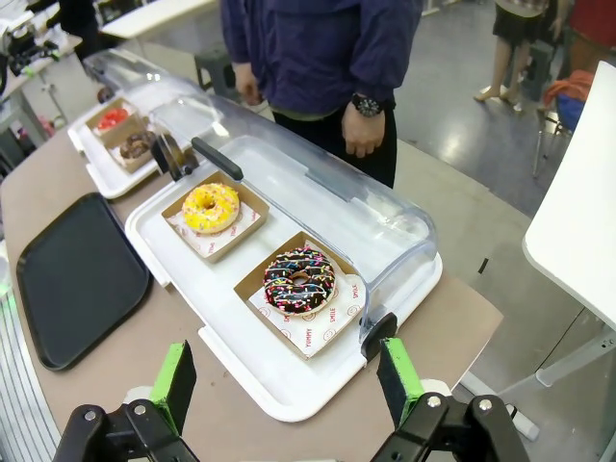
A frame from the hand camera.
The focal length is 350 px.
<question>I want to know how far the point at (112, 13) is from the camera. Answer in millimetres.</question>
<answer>3392 mm</answer>
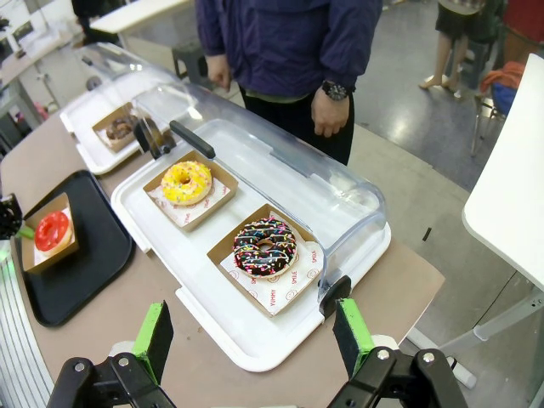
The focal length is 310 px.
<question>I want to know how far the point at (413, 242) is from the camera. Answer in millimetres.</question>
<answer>1395 mm</answer>
